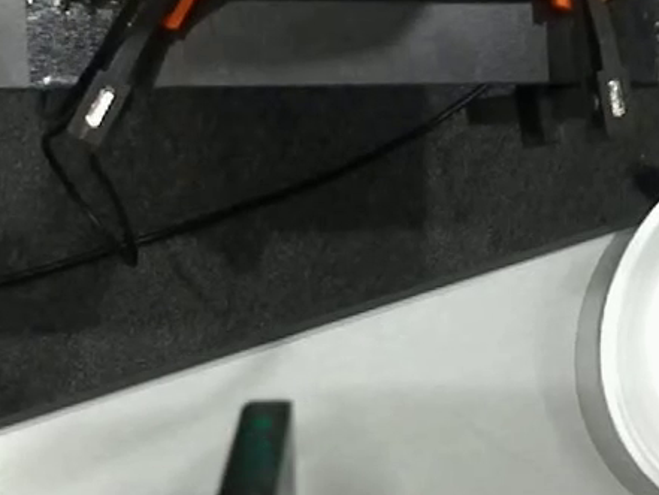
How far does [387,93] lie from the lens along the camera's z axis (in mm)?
1387

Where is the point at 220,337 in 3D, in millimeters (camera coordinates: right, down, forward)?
(-137, 113, 1380)

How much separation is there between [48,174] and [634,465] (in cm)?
90.7

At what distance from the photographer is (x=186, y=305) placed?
137.4 centimetres

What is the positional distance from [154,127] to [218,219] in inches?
5.32

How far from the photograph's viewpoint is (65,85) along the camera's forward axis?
0.563 m

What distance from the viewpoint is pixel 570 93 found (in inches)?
24.48

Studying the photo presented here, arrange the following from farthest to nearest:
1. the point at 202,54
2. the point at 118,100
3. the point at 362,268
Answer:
the point at 362,268
the point at 202,54
the point at 118,100

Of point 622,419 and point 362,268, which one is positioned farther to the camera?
point 362,268

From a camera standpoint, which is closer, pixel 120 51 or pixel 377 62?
pixel 120 51

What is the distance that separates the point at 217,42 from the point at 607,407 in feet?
0.938

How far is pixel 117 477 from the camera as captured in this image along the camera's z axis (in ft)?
1.921

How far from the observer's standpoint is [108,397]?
58.1cm

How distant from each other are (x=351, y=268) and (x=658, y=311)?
2.600 feet

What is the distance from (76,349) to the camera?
136.1 centimetres

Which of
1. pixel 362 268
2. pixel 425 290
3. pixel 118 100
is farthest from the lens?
pixel 362 268

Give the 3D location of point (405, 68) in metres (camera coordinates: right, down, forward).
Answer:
(0.040, -0.094, 0.582)

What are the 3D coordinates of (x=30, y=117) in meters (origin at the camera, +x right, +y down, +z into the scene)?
(-0.357, -0.155, 1.337)

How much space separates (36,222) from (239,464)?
1262 mm

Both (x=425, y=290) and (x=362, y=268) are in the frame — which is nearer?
(x=425, y=290)

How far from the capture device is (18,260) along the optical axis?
134.8 cm

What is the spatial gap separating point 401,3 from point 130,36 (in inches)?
5.58

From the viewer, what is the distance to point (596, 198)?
56.05 inches
